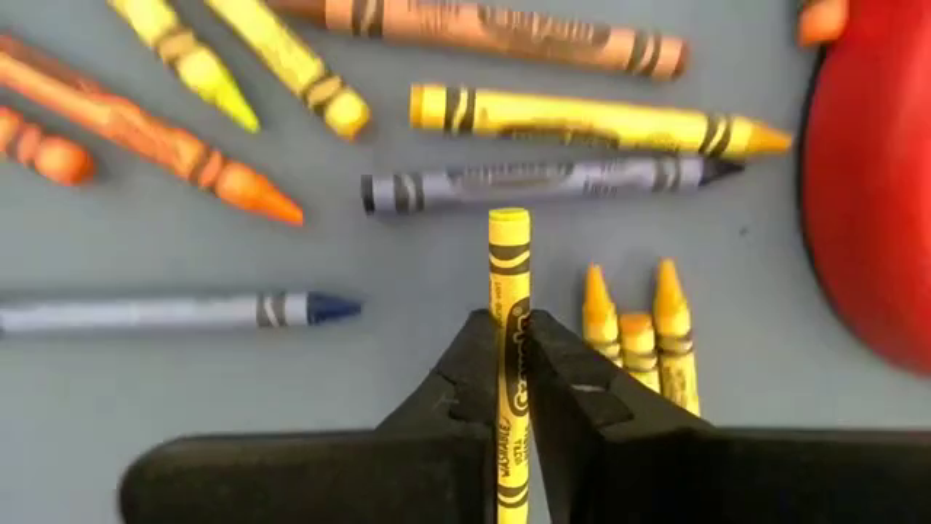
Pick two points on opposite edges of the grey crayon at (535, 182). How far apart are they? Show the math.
Actual size ≈ 9.0 cm
Edges: (363, 196), (743, 166)
Apparent size = √((743 - 363)² + (196 - 166)²) = 381 px
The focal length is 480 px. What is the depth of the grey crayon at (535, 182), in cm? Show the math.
Distance = focal length × actual size / apparent size = 480 × 9.0 / 381 = 11.3 cm
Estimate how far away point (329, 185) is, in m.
0.11
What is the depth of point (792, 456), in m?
0.04
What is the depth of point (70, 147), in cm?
9.8
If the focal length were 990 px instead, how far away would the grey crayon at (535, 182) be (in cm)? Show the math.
Distance = focal length × actual size / apparent size = 990 × 9.0 / 381 = 23.4 cm
